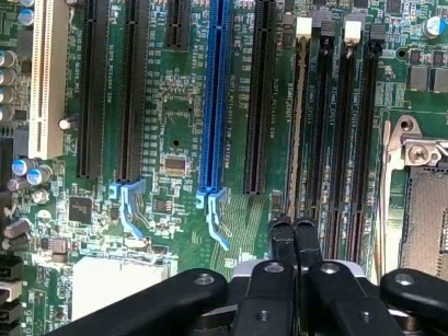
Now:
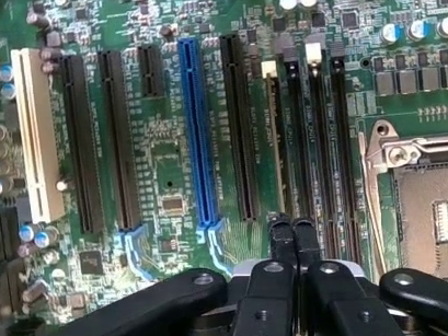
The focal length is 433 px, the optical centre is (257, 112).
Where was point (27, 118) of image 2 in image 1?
[41, 48]
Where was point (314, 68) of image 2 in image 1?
[350, 48]
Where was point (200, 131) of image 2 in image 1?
[219, 93]
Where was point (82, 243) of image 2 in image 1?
[75, 188]
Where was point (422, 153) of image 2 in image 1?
[443, 157]
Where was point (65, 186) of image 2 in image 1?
[67, 125]
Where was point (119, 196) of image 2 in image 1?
[122, 146]
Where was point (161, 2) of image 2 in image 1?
out of view
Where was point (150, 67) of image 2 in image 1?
[178, 17]
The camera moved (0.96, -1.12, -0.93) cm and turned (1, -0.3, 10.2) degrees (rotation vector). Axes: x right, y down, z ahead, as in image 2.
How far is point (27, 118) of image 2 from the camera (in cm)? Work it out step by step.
In image 1: (41, 48)
Lens distortion: small
Corrected for the turn = (41, 48) rotated by (-1, 0.3, -10.2) degrees = (37, 95)
Disparity in y = 95 − 118 = -23 px
Pixels from centre = 95 − 112 = -17 px
Depth = (focal length × move down − pixels from centre × move ahead) / disparity = (433 × (-1.12) − (-17) × (-0.93)) / (-23) = (-484.96 − 15.81) / (-23) = -500.77 / (-23) = 21.8 cm
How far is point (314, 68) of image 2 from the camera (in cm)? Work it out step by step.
In image 1: (350, 48)
Lens distortion: small
Corrected for the turn = (350, 48) rotated by (-1, 0.3, -10.2) degrees = (340, 40)
Disparity in y = 40 − 68 = -28 px
Pixels from centre = 40 − 112 = -72 px
Depth = (focal length × move down − pixels from centre × move ahead) / disparity = (433 × (-1.12) − (-72) × (-0.93)) / (-28) = (-484.96 − 66.96) / (-28) = -551.92 / (-28) = 19.7 cm
